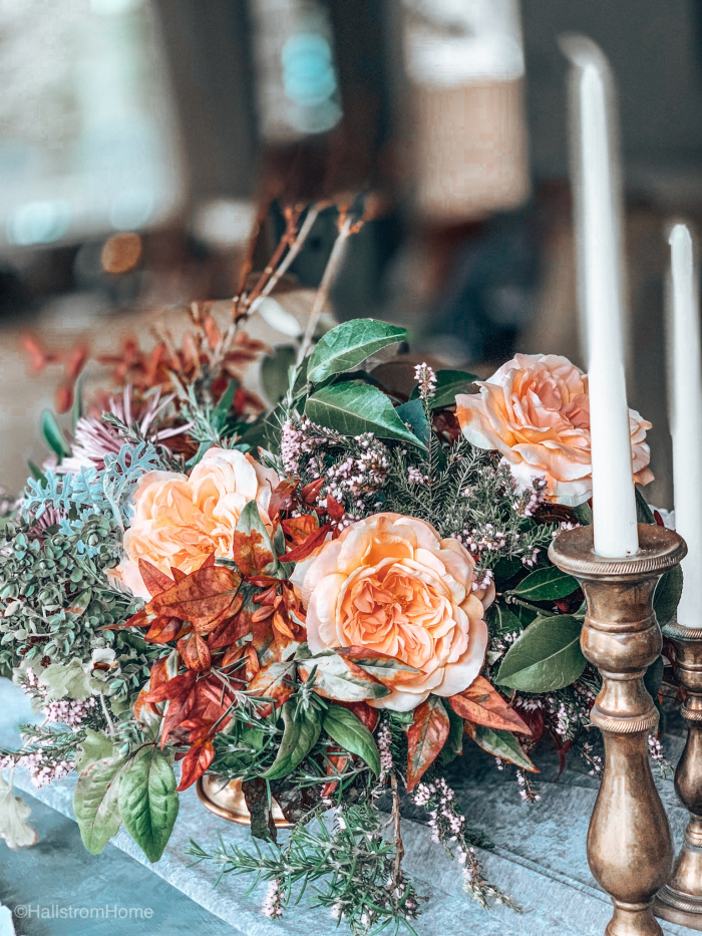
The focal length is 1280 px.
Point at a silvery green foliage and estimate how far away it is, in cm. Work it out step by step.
Position in the image: (93, 486)
Edges: (22, 509), (160, 464)
Span in the image = √((160 - 22)² + (509 - 464)²) = 145 px
Real span ≈ 8.7 cm
Depth = focal length × real span / span in the image = 1280 × 8.7 / 145 = 76.8 cm
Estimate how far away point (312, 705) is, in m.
0.645
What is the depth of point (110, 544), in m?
0.731
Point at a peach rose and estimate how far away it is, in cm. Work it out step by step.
Position in the image: (543, 424)
Edges: (478, 384), (647, 483)
Span in the image = √((647 - 478)² + (483 - 384)²) = 196 px
Real span ≈ 10.7 cm
Depth = focal length × real span / span in the image = 1280 × 10.7 / 196 = 69.9 cm
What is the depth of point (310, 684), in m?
0.642
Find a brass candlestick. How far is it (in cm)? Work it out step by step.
Position in the image: (624, 717)
Edges: (633, 934), (639, 525)
Span in the image = √((639 - 633)² + (934 - 525)²) = 409 px
Real span ≈ 18.0 cm
Depth = focal length × real span / span in the image = 1280 × 18.0 / 409 = 56.3 cm
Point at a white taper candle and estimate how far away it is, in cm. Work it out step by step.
Position in the image: (602, 298)
Edges: (582, 37), (618, 555)
Span in the image = √((618 - 582)² + (555 - 37)²) = 519 px
Real span ≈ 21.9 cm
Depth = focal length × real span / span in the image = 1280 × 21.9 / 519 = 54.0 cm
